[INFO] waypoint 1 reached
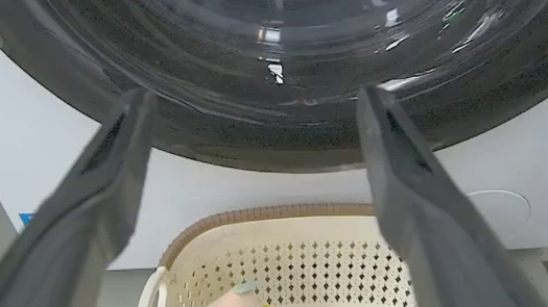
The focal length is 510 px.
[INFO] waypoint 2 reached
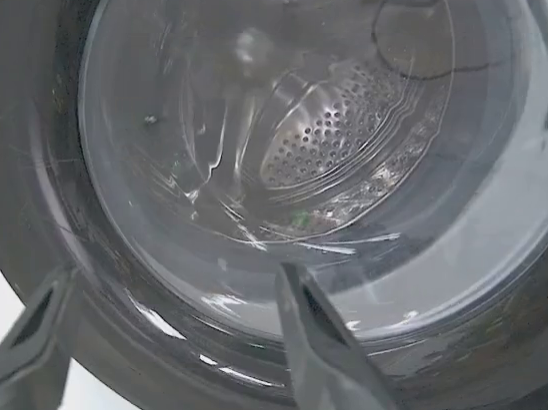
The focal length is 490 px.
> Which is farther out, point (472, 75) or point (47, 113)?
Point (472, 75).
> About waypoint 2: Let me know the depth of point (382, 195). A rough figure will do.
0.44 meters.
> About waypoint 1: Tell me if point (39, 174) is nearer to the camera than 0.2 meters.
No.
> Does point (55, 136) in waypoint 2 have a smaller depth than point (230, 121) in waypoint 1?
Yes.
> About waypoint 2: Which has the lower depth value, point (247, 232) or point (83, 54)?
Point (83, 54).
